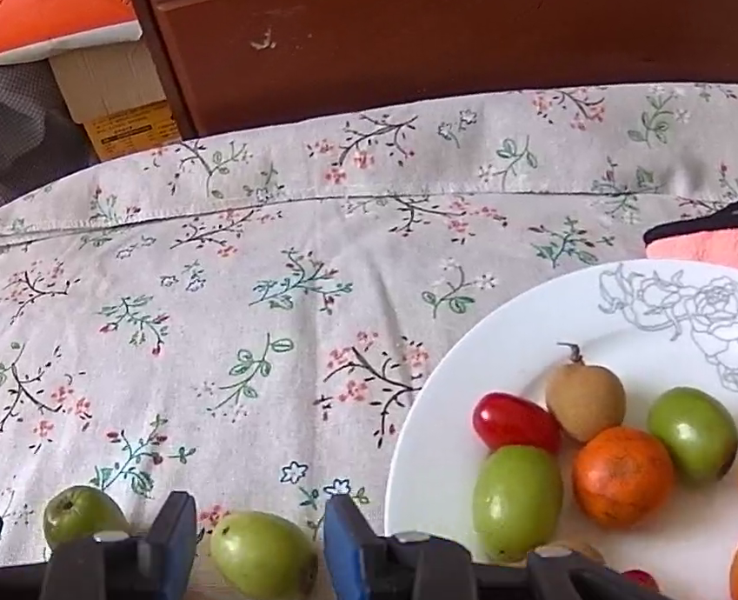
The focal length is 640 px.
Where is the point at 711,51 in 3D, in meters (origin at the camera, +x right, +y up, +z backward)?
(0.215, 0.152, -0.336)

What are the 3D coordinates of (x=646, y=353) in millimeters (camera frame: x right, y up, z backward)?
(107, -18, -231)

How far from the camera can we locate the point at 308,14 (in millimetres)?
343

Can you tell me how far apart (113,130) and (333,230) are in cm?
31.9

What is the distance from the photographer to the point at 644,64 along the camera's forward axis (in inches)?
13.70

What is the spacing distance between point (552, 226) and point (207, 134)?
0.22 meters

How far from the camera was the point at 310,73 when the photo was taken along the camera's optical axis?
0.37 metres

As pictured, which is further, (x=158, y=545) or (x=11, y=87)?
(x=11, y=87)

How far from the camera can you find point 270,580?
177mm

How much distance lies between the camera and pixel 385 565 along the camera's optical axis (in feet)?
0.32

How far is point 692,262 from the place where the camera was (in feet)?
0.81

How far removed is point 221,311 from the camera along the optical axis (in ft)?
0.96

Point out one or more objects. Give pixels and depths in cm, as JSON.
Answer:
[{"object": "white plate", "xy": [688, 554], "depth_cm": 17.3}]

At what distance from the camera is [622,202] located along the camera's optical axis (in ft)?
1.08

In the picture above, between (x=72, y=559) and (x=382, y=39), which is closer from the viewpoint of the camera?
(x=72, y=559)

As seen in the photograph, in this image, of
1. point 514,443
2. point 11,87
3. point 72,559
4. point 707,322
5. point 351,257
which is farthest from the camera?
point 11,87

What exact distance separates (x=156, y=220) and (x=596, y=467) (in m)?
0.29

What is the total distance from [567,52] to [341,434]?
0.26m
